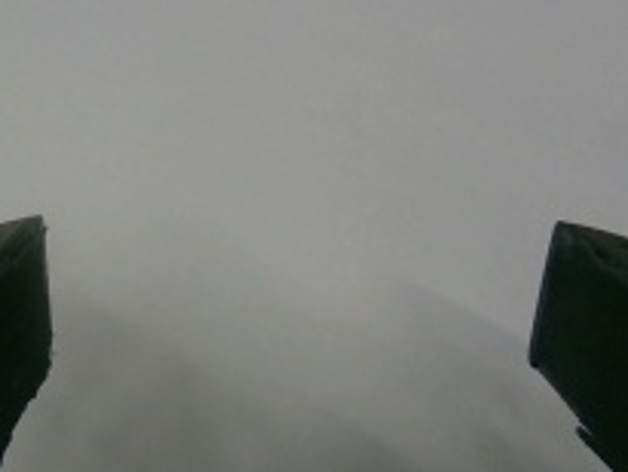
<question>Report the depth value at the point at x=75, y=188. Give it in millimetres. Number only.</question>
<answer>159</answer>
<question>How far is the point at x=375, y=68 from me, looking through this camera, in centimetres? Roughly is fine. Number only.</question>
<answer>21</answer>
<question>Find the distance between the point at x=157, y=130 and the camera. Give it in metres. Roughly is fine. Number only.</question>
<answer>0.18</answer>
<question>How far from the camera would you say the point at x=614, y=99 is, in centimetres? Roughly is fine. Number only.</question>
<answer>22</answer>
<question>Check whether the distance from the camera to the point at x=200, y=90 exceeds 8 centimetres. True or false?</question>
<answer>True</answer>
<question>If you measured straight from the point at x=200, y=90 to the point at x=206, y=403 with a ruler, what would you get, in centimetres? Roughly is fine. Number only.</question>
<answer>10</answer>
